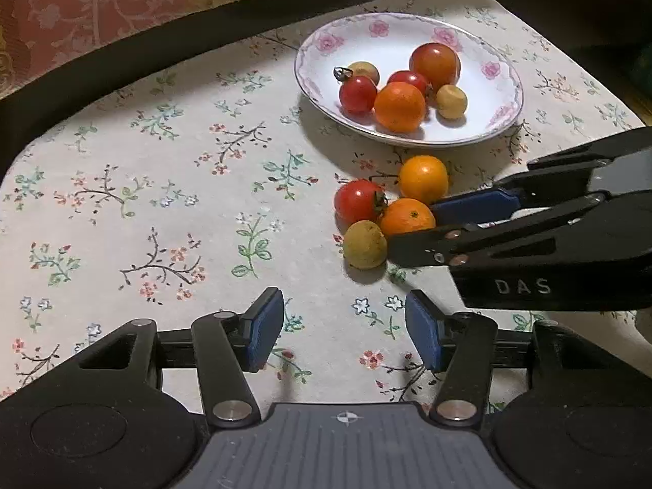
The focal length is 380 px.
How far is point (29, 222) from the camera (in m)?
0.211
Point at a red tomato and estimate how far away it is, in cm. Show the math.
Position in the image: (360, 199)
Edge pixels: (334, 204), (385, 197)
Span in the image = √((385 - 334)² + (204 - 197)²) = 51 px
Real span ≈ 2.9 cm
Depth = focal length × real span / span in the image = 380 × 2.9 / 51 = 21.6 cm
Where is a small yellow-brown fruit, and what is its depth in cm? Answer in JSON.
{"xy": [450, 101], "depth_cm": 26.8}
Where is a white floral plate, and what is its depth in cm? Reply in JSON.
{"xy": [383, 38], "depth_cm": 33.4}
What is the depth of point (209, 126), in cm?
27.8
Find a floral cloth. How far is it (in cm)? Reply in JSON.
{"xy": [185, 193], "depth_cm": 23.8}
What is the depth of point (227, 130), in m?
0.276
